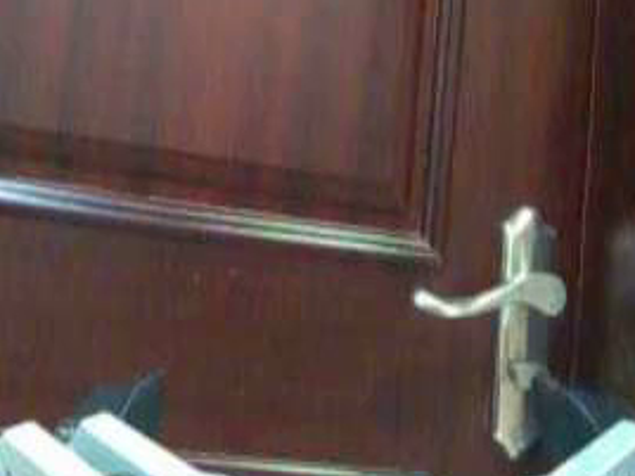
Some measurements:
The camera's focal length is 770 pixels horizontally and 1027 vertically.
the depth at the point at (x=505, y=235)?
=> 587 mm.
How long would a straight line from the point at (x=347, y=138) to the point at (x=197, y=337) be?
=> The distance is about 153 mm.
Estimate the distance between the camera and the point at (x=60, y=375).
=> Maybe 537 mm.
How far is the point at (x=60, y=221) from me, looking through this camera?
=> It's roughly 535 mm from the lens.
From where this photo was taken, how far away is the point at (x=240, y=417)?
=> Roughly 560 mm.
